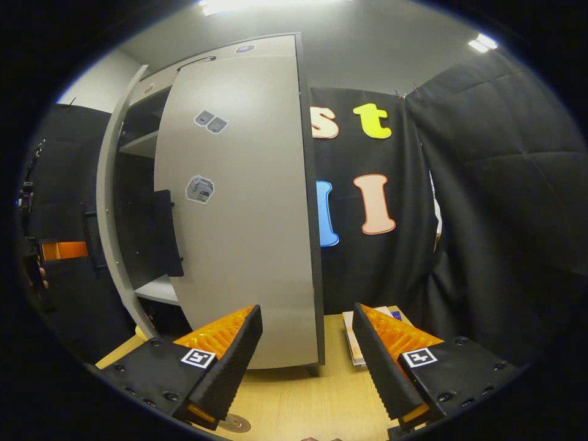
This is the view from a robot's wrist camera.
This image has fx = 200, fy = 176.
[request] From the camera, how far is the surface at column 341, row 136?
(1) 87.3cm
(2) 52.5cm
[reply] 1
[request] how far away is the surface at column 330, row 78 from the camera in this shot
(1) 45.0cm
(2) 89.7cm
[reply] 2
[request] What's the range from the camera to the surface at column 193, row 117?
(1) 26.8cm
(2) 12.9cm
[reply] 1
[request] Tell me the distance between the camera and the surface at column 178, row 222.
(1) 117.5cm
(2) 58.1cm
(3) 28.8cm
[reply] 3
